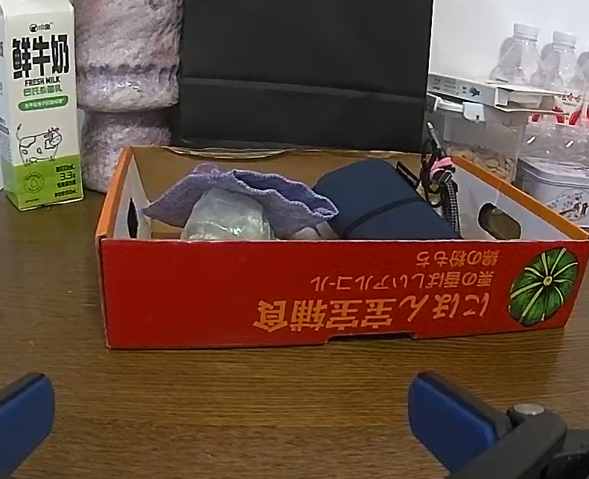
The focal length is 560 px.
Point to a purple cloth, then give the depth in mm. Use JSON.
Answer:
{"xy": [243, 185], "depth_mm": 357}

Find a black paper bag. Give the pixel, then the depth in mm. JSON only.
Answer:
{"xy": [306, 19], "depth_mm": 533}

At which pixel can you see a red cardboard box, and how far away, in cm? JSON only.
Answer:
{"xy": [338, 292], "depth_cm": 32.2}

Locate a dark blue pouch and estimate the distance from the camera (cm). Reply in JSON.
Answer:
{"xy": [384, 207], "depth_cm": 38.3}

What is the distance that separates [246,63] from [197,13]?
72mm

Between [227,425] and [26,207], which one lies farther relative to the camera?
[26,207]

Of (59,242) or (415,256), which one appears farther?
(59,242)

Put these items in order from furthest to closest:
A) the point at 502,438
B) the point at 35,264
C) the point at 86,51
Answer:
1. the point at 86,51
2. the point at 35,264
3. the point at 502,438

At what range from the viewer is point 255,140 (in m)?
0.57

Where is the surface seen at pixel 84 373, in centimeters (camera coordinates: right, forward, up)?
(-11.6, 28.9, -7.6)

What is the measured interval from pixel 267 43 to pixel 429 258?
318 mm

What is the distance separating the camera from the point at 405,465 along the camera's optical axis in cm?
24.7

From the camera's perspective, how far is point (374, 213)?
1.251ft

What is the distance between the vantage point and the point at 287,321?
32.5 cm

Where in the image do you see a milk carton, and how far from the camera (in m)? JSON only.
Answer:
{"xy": [38, 94], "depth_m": 0.484}

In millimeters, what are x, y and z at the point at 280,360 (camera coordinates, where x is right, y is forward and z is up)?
(-8, 321, -70)

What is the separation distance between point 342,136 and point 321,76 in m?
0.07

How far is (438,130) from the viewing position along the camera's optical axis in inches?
22.86

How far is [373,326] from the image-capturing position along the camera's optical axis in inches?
13.39

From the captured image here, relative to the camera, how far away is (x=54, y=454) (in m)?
0.23

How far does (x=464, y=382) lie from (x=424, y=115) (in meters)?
0.33

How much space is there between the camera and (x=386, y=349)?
1.124ft
